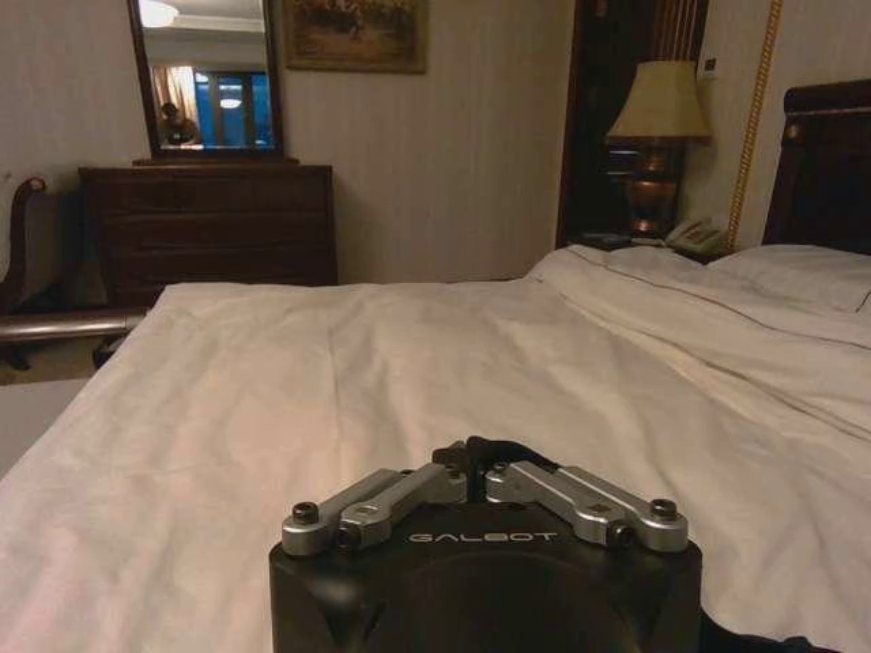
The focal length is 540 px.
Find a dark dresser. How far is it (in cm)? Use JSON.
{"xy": [204, 225], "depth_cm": 259.4}
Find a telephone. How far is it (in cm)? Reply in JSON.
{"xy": [696, 240], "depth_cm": 206.1}
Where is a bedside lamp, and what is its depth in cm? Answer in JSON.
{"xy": [660, 108], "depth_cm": 211.9}
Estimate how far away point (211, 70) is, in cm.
275.9
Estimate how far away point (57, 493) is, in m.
0.602
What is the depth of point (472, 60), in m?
3.133
